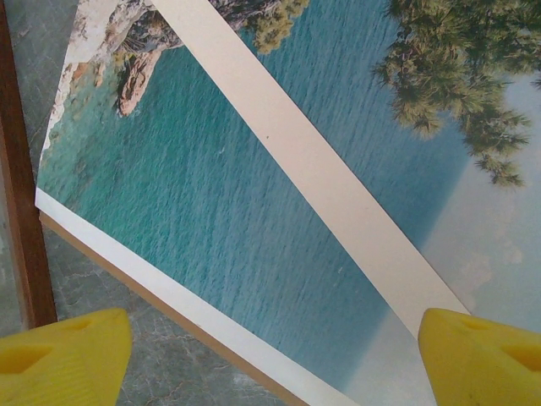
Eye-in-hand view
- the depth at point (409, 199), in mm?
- Roughly 142 mm
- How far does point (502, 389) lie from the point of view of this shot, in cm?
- Roughly 6.2 cm
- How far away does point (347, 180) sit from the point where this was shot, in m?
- Roughly 0.152 m
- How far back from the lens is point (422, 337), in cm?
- Roughly 9.3 cm
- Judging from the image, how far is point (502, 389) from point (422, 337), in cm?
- Roughly 3.2 cm
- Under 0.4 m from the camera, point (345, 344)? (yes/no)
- Yes
